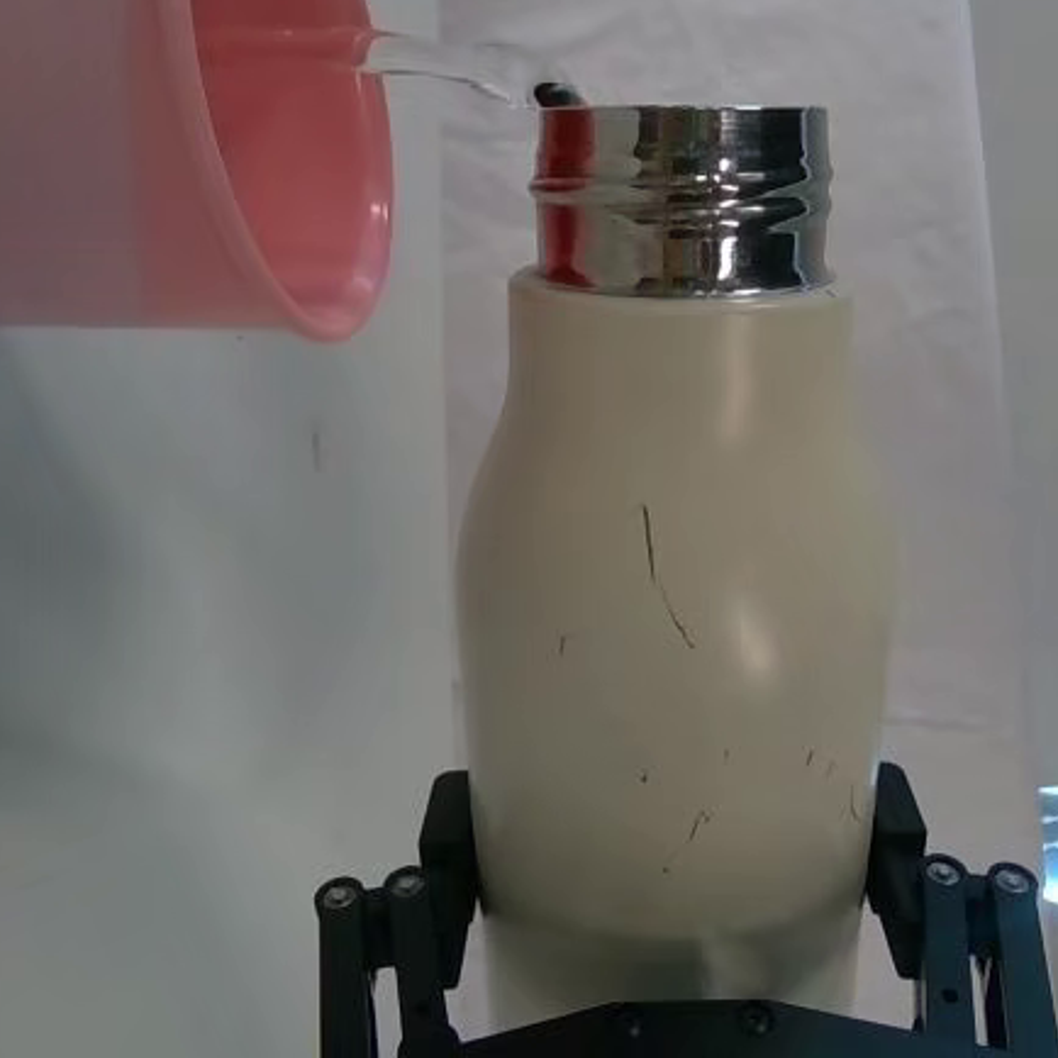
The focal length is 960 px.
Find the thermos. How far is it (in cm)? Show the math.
Location: (681, 620)
Endpoints: (648, 939), (709, 108)
Size in pixels = sqrt((709 - 648)**2 + (939 - 108)**2) = 833 px
True size ~ 11.7 cm
Depth = focal length * true size / size in pixels = 960 * 11.7 / 833 = 13.5 cm
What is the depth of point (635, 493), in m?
0.12
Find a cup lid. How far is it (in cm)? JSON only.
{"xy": [113, 108], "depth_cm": 10.2}
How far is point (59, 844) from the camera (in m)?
0.19
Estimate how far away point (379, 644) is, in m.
0.39
